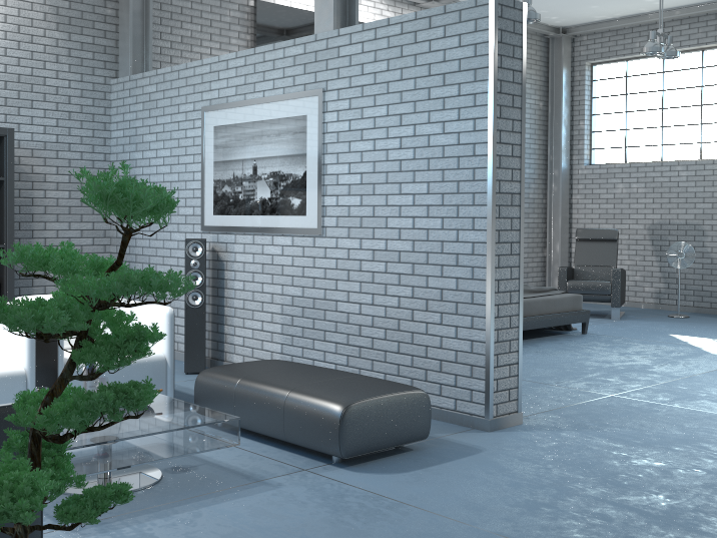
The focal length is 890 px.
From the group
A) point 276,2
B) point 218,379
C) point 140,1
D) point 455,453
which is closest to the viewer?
point 455,453

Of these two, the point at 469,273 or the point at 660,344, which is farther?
the point at 660,344

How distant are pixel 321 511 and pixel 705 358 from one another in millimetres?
5346

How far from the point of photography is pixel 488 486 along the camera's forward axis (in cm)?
412

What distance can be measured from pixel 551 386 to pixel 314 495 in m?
3.08

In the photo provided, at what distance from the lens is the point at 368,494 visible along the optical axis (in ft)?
13.1

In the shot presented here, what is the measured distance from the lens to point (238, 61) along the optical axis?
6.79m

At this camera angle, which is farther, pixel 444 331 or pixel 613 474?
pixel 444 331

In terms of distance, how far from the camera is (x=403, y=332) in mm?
5627

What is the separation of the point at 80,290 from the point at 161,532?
1.82m

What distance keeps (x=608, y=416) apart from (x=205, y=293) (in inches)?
124

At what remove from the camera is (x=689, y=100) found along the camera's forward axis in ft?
39.3

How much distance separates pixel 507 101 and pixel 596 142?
8360mm

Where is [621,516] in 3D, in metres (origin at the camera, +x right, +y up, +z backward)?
(1.08, -1.02, -3.74)

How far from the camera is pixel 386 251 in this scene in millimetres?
5711

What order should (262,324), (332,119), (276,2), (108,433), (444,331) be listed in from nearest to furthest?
(108,433) → (444,331) → (332,119) → (262,324) → (276,2)

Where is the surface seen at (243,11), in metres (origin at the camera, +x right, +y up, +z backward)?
(-1.21, 2.72, -9.28)

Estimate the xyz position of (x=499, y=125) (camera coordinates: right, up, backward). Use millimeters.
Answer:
(809, 824, -5101)

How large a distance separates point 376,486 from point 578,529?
0.95 metres

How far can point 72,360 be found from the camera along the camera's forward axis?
203 centimetres

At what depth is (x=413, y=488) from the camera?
4073 millimetres

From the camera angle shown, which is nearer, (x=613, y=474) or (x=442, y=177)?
(x=613, y=474)

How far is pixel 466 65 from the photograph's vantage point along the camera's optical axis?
5.18m
